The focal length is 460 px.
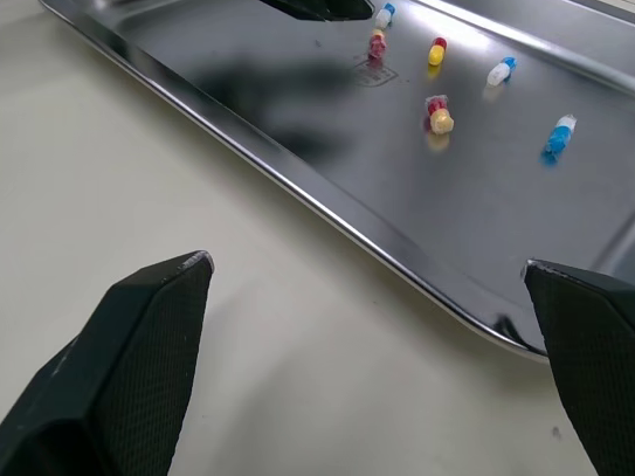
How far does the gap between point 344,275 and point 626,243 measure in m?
0.105

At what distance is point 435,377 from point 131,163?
13.6 cm

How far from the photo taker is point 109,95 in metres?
0.208

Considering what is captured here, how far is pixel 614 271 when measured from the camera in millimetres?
150

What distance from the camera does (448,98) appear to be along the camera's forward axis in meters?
0.222

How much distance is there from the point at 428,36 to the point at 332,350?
205mm

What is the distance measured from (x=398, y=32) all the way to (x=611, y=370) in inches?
9.42

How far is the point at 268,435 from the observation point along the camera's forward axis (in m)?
0.116

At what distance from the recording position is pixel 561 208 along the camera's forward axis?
0.176 m

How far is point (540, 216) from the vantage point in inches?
6.80

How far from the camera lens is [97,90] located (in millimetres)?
210

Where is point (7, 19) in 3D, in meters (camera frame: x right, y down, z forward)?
(-0.165, -0.116, 0.249)

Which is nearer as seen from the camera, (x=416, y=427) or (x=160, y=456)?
(x=160, y=456)

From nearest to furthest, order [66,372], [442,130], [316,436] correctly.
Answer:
[66,372] → [316,436] → [442,130]

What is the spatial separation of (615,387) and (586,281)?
1.9cm

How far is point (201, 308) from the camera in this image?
0.095m

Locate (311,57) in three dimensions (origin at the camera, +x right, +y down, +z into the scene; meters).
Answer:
(-0.003, -0.093, 0.238)

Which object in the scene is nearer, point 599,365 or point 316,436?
point 599,365

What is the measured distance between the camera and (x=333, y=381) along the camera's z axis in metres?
0.126

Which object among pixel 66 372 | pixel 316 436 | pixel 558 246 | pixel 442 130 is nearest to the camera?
pixel 66 372

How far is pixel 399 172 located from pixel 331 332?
7.9 centimetres

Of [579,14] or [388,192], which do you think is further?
[579,14]

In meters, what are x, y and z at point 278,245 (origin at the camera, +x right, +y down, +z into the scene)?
(-0.013, 0.002, 0.157)
